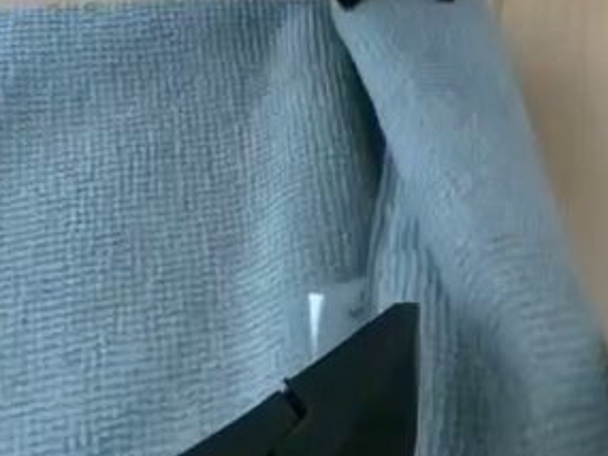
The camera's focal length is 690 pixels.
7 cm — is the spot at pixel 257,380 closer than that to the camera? No
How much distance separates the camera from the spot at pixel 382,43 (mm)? 151 mm, roughly.
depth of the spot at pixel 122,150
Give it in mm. 163 mm or so.
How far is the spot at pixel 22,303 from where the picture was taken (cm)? 15.0 cm.
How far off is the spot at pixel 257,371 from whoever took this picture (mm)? 137 mm from the camera.
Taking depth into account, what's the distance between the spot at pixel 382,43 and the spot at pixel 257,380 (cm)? My estimate is 7.5 cm.
